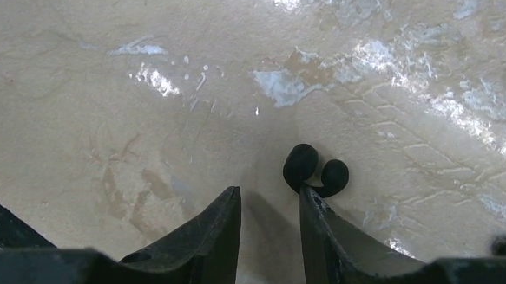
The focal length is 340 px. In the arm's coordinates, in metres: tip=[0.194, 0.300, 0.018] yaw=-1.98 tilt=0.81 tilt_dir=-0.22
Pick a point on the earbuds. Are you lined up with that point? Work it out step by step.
Earbuds: at (310, 171)
Going straight down, the gripper lands at: (272, 190)
Offset right in the picture ≈ 0.017 m
Offset up in the picture ≈ 0.011 m
Picture right, in the arm's axes = (cos(yaw), sin(yaw)) = (cos(-1.98), sin(-1.98)) = (-0.398, -0.917)
Picture up, in the arm's axes = (-sin(yaw), cos(yaw)) = (0.917, -0.398)
Move = offset right · picture right + offset up · picture up = 0.017 · (-0.398, -0.917) + 0.011 · (0.917, -0.398) = (0.003, -0.020) m
Target = tip + move = (0.194, 0.300) + (0.003, -0.020) = (0.197, 0.280) m
Distance to move = √(0.003² + (-0.020)²) = 0.02022 m
Lined up (within 0.02 m)? 0.02022 ≥ 0.02, so no
